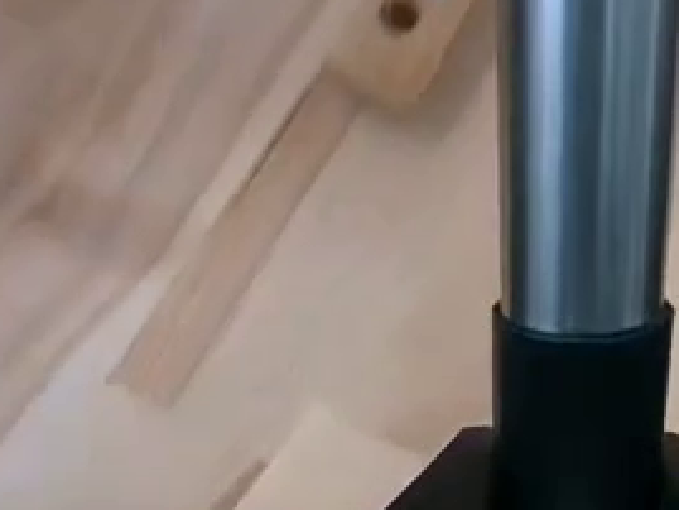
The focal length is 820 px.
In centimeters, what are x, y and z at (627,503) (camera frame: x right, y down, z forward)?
(3.0, 2.6, 8.1)

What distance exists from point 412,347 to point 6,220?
95 mm

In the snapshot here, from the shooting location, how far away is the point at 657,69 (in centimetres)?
7.1

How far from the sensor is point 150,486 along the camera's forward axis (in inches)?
8.48

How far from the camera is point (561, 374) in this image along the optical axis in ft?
0.254

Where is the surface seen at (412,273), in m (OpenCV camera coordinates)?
(0.018, 0.005, 0.200)

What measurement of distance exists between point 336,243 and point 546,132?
0.126 m

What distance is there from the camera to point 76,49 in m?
0.185

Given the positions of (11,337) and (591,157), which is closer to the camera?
(591,157)

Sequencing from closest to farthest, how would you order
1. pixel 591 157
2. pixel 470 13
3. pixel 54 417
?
pixel 591 157
pixel 470 13
pixel 54 417

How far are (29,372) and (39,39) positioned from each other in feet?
0.248

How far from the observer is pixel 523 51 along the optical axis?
7.3cm

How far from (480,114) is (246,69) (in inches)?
2.06

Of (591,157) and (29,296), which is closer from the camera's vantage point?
(591,157)

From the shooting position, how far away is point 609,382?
0.077 m

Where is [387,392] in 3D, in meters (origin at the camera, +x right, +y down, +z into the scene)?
(0.013, 0.035, 0.209)

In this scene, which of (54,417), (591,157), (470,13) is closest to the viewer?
(591,157)

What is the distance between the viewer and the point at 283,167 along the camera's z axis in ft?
0.630

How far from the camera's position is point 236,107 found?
0.618ft

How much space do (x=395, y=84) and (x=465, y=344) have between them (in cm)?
6.6

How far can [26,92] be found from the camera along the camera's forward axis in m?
0.187

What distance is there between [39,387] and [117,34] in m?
0.084

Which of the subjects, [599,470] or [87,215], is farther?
[87,215]
